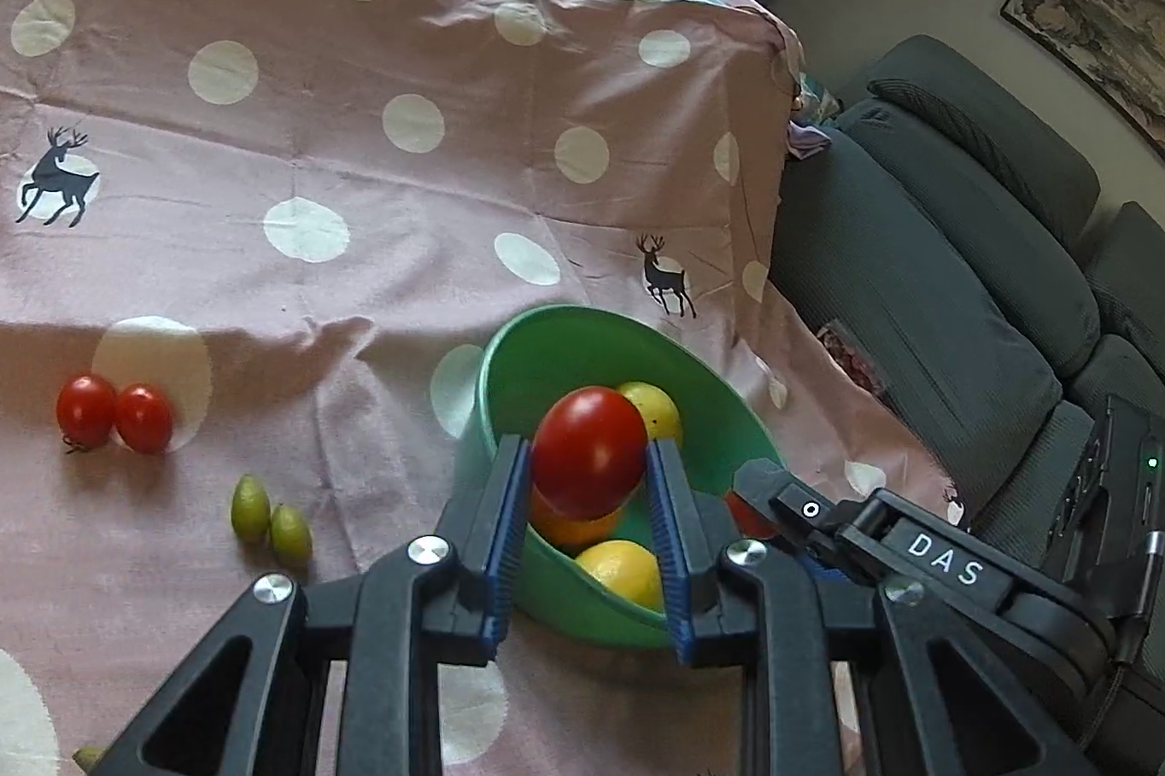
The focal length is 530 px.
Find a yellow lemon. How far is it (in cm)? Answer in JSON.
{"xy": [658, 411], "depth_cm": 30.5}
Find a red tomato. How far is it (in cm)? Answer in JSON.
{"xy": [592, 434], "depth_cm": 12.0}
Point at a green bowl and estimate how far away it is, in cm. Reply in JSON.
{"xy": [553, 350], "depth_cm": 30.0}
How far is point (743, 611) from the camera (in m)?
0.068
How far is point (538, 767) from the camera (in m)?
0.136
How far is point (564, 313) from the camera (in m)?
0.291
